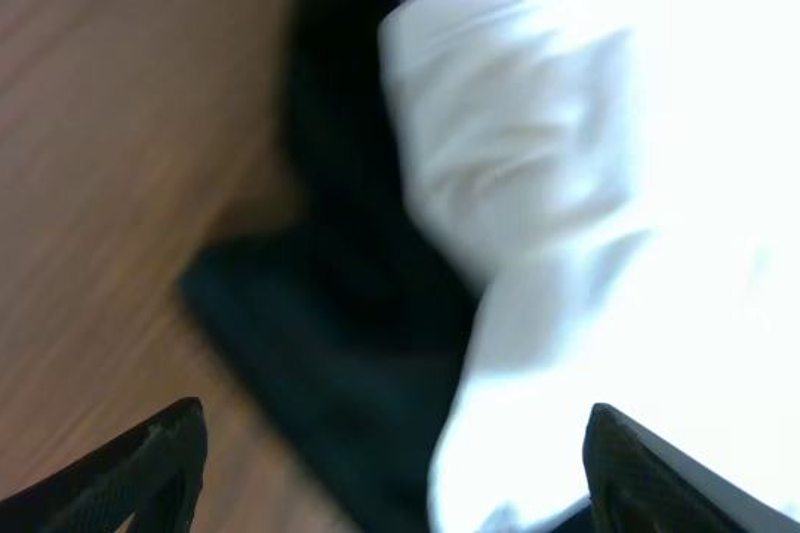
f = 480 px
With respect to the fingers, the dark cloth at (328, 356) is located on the left.
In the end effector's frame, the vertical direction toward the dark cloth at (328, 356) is down.
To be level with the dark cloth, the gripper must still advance 0.062 m.
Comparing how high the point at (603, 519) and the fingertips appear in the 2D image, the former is lower.
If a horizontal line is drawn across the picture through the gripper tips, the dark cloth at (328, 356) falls above it.
